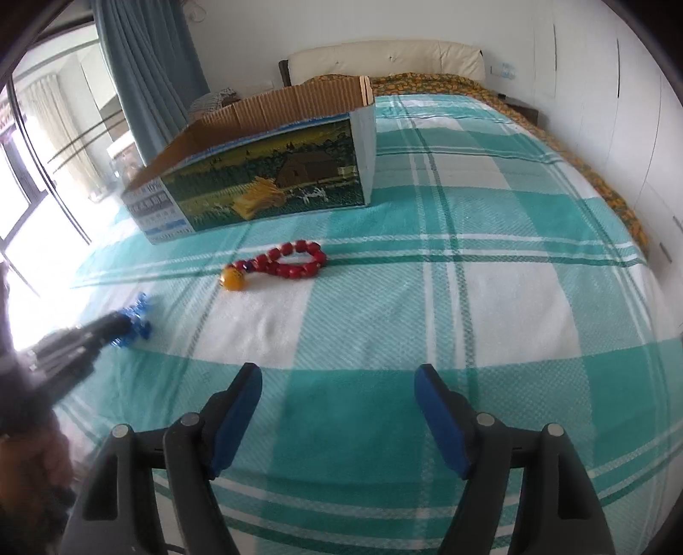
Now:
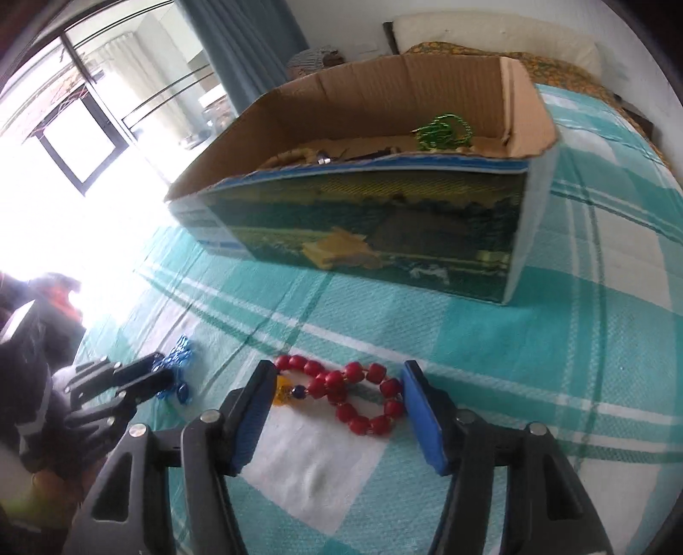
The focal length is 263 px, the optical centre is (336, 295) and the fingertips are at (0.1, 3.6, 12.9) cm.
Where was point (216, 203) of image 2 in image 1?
[174, 180]
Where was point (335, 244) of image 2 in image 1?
[256, 192]
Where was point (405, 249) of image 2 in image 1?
[297, 181]
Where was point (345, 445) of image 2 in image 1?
[283, 297]
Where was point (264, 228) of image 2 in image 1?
[206, 194]
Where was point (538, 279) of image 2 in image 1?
[389, 191]
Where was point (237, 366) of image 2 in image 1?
[191, 292]
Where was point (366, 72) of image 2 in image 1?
[266, 100]
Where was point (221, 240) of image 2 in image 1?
[169, 221]
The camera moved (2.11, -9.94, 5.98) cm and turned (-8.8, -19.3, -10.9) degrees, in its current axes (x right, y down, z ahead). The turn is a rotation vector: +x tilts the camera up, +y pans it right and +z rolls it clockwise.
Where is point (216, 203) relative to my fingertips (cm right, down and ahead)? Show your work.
Same point in image 1: (174, 180)
Lens distortion: too large to triangulate
Depth ≈ 15.0 cm
Right of the camera ≈ -7.8 cm
Down from the camera ≈ -6.0 cm
From the fingertips = (right, down, depth) − fingertips = (-7.8, -6.0, 15.0) − (0.1, 3.6, 12.9) = (-7.9, -9.6, 2.1) cm
Is that point where the fingertips would close? no
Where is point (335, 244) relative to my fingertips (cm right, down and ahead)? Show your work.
Same point in image 1: (256, 192)
Lens distortion: too large to triangulate
Depth ≈ 14.1 cm
Right of the camera = (x − centre x) × depth ÷ focal length = (335 − 336) × 14.1 ÷ 263 = -0.1 cm
Down from the camera = (y − centre y) × depth ÷ focal length = (244 − 295) × 14.1 ÷ 263 = -2.7 cm
From the fingertips = (right, down, depth) − fingertips = (-0.1, -2.7, 14.1) − (0.1, 3.6, 12.9) = (-0.2, -6.3, 1.2) cm
Is that point where the fingertips would close? no
